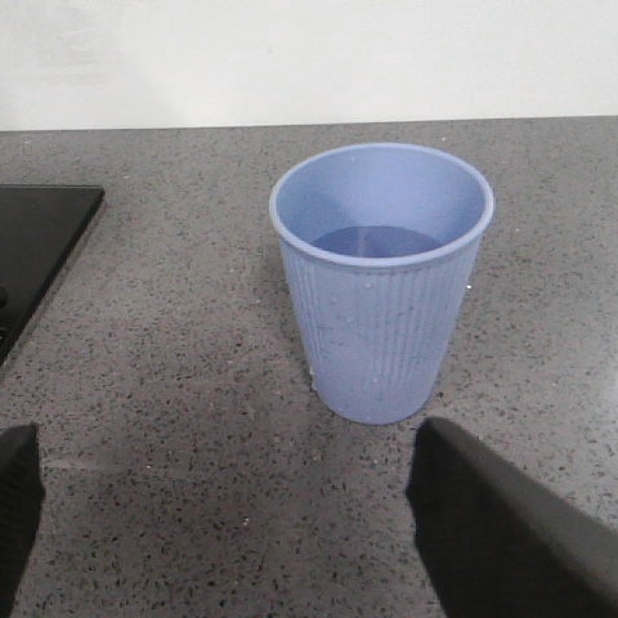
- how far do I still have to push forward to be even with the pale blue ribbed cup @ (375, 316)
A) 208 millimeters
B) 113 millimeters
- B) 113 millimeters
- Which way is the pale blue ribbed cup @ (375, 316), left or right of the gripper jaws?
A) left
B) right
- B) right
